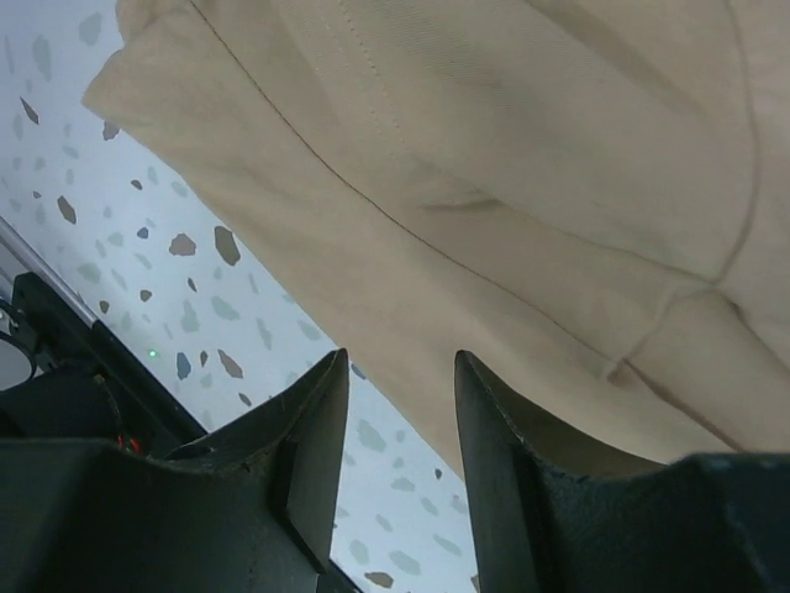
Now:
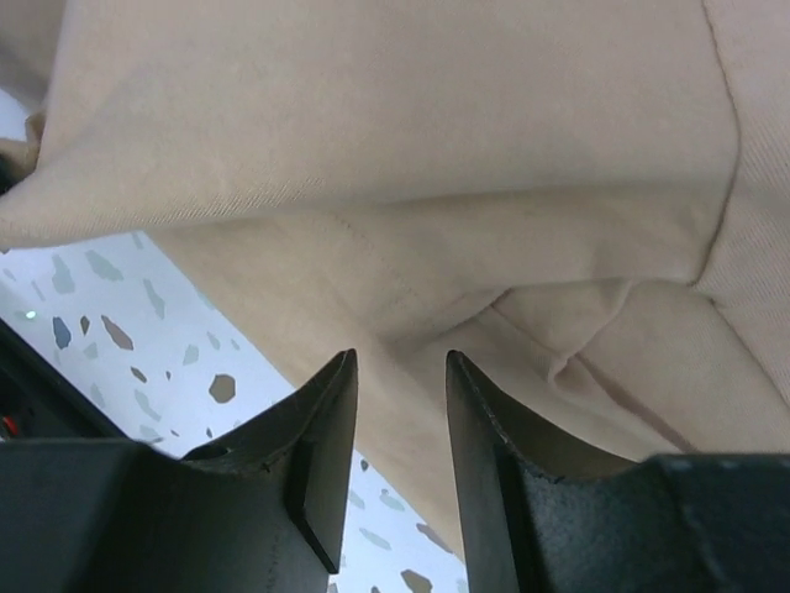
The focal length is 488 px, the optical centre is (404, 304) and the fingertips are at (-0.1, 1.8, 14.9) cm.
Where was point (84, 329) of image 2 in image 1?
[202, 361]
